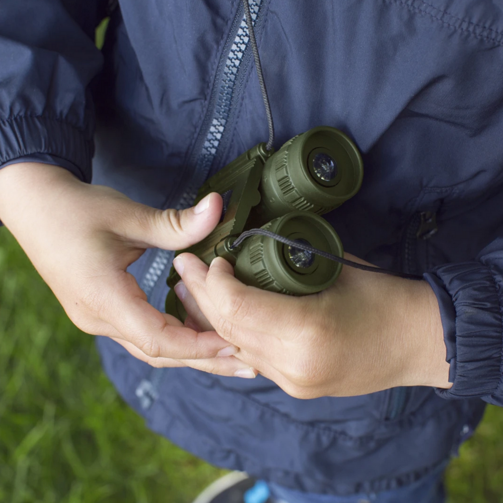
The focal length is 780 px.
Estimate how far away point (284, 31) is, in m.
0.34
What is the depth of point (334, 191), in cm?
34.9
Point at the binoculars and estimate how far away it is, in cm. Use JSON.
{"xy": [280, 212], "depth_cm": 36.2}
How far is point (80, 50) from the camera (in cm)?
39.1
